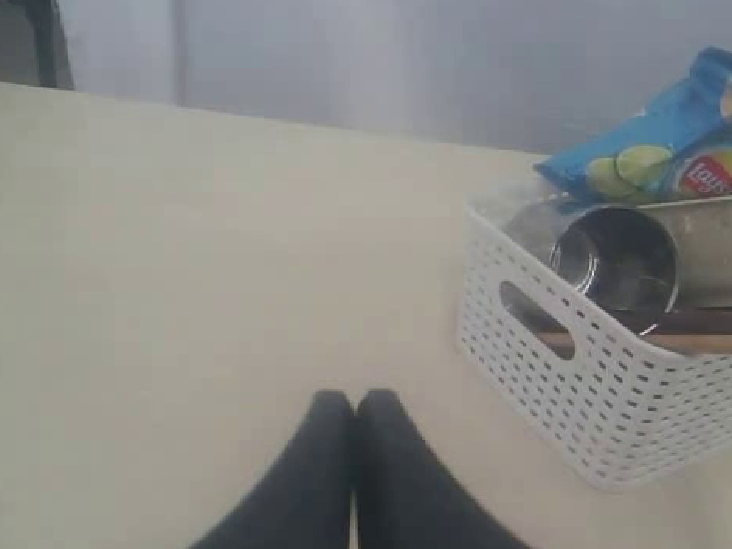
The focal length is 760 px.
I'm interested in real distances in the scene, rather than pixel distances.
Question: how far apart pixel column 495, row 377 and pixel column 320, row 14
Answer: Around 58.1 cm.

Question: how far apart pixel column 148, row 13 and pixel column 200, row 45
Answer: Around 6.8 cm.

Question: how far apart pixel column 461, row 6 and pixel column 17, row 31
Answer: Around 270.0 cm.

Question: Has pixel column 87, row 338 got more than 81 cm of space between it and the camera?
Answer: No.

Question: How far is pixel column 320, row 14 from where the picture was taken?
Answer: Around 85.6 cm.

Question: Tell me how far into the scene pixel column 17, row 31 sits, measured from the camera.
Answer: Around 300.8 cm.

